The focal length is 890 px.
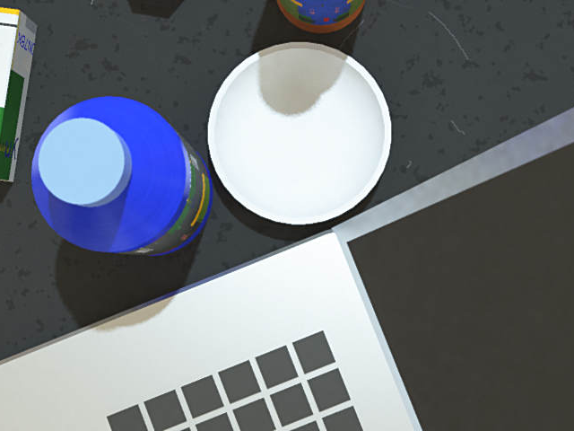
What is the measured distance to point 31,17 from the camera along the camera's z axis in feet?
1.467

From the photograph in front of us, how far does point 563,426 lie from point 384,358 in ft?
0.404

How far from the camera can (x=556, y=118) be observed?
10.24 inches

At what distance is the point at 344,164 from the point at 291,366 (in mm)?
101

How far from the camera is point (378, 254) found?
38.9cm

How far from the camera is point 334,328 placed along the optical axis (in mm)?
421

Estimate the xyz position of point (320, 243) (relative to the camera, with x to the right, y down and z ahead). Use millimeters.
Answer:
(16, 14, 424)

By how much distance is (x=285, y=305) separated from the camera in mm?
422

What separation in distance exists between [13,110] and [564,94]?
0.270m

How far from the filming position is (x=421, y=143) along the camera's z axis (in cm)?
43.7

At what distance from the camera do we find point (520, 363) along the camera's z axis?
318 millimetres

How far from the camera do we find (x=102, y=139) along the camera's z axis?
30.7 cm

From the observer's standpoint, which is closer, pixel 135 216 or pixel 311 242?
pixel 135 216

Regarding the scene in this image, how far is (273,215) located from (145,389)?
10.3cm

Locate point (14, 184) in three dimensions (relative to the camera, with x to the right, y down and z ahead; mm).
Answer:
(-136, -15, 442)

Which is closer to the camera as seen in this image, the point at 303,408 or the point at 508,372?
the point at 508,372
